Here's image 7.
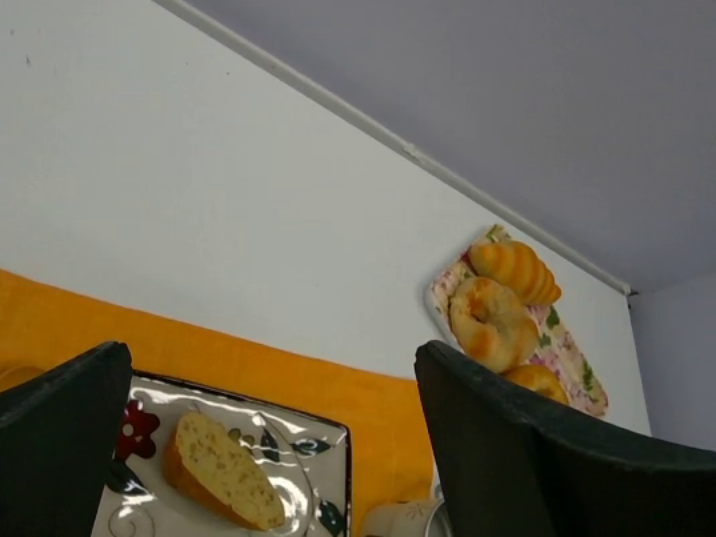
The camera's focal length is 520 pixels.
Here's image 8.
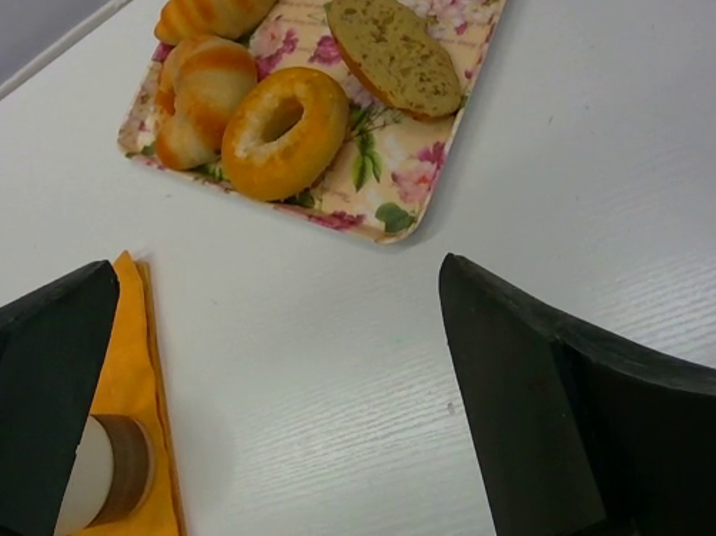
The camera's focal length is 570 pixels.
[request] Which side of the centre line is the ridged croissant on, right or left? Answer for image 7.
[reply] right
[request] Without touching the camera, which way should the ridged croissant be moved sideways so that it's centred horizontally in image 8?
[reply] right
